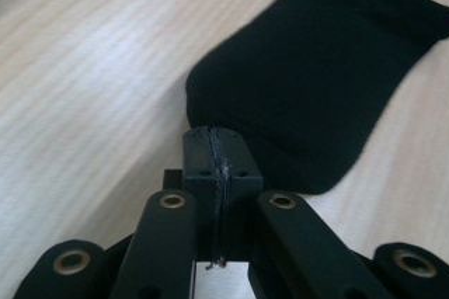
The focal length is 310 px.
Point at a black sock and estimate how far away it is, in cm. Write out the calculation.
Pixel: (293, 84)
Edges: (262, 14), (382, 110)
Size in pixels = √((382 − 262)² + (110 − 14)²) = 154 px
Real size ≈ 8.0 cm
Depth = focal length × real size / size in pixels = 310 × 8.0 / 154 = 16.1 cm
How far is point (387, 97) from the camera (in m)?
0.159
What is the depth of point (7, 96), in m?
0.120
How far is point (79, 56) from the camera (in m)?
0.133
